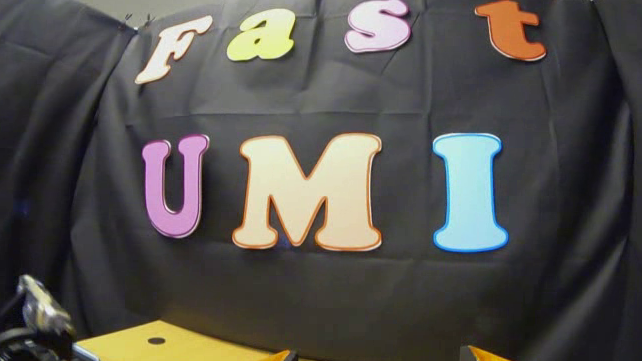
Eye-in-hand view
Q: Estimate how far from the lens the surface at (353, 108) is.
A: I'd say 81.8 cm.
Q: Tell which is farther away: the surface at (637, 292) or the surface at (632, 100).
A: The surface at (632, 100) is more distant.
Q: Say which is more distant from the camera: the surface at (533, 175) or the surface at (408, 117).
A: The surface at (408, 117) lies farther out.
